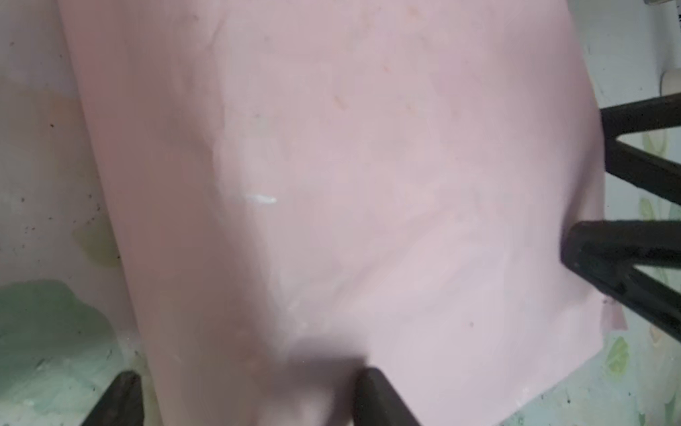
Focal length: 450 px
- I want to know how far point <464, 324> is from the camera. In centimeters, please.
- Around 12.3 cm
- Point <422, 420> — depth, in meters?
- Around 0.119 m
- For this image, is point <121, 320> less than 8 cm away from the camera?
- No
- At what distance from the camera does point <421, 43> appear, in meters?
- Around 0.102 m
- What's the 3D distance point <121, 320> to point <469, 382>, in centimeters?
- Around 9.8 cm
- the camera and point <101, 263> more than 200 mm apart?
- No
